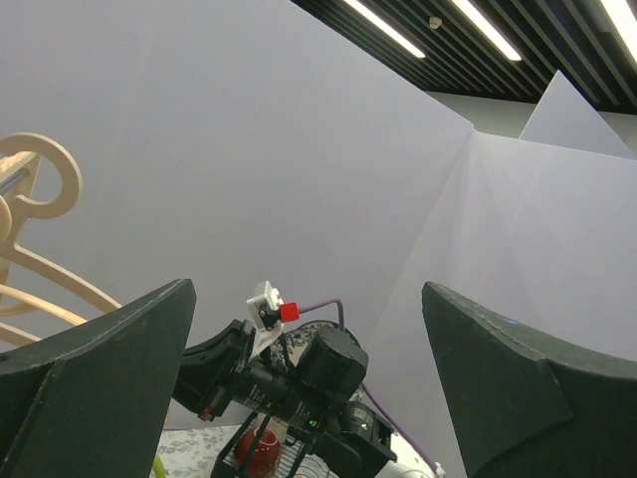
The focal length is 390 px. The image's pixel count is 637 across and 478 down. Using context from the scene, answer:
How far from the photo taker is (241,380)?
41.2 cm

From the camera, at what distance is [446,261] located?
1031 millimetres

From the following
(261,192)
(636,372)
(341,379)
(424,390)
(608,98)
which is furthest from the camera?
(608,98)

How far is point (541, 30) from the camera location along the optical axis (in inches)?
101.98

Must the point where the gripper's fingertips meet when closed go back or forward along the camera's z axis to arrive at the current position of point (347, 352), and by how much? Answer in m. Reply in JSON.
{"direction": "forward", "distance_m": 0.283}

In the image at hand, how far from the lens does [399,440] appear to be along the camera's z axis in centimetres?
45.5

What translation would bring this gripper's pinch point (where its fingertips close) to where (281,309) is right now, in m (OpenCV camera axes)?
(-0.029, 0.050, 0.248)

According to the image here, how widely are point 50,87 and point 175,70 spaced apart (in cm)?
19.6

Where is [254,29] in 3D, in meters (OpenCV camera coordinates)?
(-0.104, -0.395, 0.718)

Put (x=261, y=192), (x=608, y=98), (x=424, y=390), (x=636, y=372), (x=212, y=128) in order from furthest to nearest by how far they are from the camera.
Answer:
(x=608, y=98) → (x=424, y=390) → (x=261, y=192) → (x=212, y=128) → (x=636, y=372)

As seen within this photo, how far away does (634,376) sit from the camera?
58mm

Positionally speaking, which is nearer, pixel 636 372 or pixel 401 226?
pixel 636 372

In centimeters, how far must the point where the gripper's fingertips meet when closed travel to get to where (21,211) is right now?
34.0

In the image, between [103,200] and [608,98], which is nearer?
[103,200]

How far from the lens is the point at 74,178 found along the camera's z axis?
0.35 meters

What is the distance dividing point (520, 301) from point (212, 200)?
0.70 metres

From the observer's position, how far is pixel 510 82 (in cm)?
356.7

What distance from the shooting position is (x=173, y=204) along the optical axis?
0.76 m

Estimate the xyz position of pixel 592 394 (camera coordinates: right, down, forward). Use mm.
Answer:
(44, 24, 60)

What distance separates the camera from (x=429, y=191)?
42.54 inches

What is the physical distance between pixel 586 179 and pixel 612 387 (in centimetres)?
91.0

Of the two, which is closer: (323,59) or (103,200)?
(103,200)

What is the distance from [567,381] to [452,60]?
3.99 metres

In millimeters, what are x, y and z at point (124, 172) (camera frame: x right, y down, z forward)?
(-336, -126, 701)

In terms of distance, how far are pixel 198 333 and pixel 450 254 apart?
663mm

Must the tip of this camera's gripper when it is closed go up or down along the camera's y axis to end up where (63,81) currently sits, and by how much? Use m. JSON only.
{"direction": "up", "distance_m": 0.272}

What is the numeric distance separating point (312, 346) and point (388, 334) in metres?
0.76
